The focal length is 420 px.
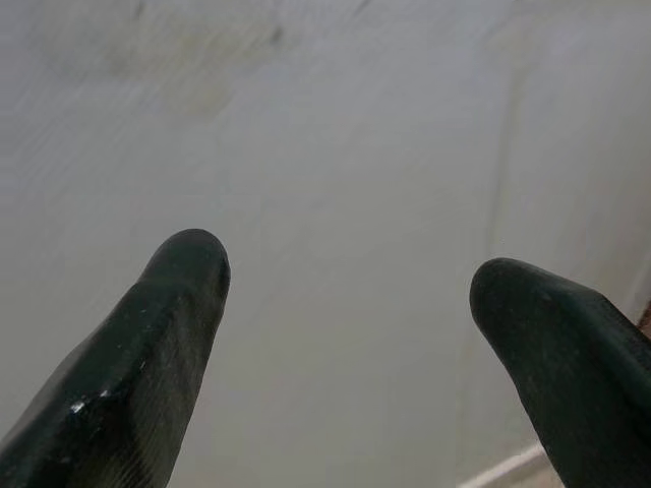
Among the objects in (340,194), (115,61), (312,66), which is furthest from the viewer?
(340,194)

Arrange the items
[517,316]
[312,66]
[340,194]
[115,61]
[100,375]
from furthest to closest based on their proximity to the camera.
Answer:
[340,194] > [312,66] > [115,61] > [517,316] > [100,375]

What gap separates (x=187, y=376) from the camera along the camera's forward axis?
0.249 feet

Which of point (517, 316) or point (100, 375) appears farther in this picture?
point (517, 316)

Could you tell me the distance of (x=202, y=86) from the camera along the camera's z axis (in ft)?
0.715

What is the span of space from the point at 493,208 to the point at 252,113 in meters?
0.235

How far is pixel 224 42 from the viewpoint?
212 millimetres

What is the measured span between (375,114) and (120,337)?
237 mm

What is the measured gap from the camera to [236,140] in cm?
24.0

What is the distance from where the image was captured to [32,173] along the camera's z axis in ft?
0.669

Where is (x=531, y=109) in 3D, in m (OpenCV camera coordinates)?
(0.163, -0.102, 0.329)

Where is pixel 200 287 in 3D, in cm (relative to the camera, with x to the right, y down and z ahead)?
(-2.5, 1.0, 8.1)

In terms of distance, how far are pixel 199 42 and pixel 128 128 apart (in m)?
0.057

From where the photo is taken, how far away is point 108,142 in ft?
0.695

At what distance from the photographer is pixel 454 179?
329 millimetres

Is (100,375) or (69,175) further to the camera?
(69,175)

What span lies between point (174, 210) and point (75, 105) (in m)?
0.073

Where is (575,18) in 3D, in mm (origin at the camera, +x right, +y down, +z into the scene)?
(182, -160, 303)

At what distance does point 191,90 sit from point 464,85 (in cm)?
18.4

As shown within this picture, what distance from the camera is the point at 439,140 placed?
0.996 feet

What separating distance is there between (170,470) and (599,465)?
7.0cm

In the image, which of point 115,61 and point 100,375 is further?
point 115,61

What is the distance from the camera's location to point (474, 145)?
322 millimetres
